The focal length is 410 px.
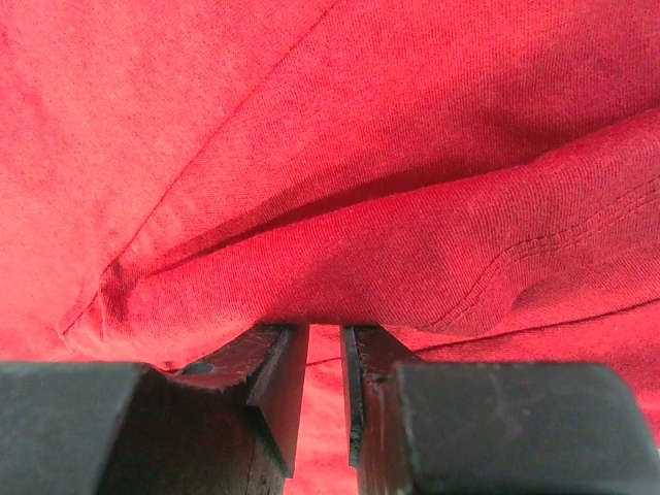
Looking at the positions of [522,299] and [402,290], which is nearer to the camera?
[402,290]

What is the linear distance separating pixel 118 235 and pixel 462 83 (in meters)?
0.122

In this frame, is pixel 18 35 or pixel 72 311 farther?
pixel 72 311

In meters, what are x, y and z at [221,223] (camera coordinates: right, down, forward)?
(-0.038, -0.007, 0.133)

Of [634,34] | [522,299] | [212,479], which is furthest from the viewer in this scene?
[522,299]

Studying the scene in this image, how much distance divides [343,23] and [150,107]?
0.199 feet

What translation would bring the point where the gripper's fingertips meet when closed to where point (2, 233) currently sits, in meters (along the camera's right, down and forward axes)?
(-0.122, -0.023, 0.003)

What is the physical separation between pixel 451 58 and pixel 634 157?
5.0 centimetres

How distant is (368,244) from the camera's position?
10.7cm

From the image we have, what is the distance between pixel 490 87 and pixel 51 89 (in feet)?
0.412

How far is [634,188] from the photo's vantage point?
3.88 inches

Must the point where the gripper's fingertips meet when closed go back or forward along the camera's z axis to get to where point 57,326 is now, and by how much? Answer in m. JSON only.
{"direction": "forward", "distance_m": 0.021}

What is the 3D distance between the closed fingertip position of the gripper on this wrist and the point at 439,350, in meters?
0.048

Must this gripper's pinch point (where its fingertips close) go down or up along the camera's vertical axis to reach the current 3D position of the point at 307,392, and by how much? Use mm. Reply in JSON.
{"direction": "down", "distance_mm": 46}

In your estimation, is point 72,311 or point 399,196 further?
point 72,311

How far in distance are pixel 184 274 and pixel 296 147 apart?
0.053m

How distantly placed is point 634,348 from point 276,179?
13.4 centimetres

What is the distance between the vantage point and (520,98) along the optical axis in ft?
0.340

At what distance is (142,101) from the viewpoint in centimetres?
11.6

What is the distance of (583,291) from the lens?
125 mm

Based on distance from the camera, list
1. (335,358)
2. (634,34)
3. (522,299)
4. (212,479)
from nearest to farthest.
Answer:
(212,479), (634,34), (522,299), (335,358)

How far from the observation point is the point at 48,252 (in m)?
0.153

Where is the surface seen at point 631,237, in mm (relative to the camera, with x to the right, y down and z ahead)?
(79, -2, 108)

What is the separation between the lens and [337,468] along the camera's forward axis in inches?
8.19

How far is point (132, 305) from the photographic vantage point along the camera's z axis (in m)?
0.140

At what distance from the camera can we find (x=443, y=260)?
10.3 centimetres

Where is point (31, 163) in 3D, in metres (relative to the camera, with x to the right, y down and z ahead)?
(-0.102, -0.027, 0.133)
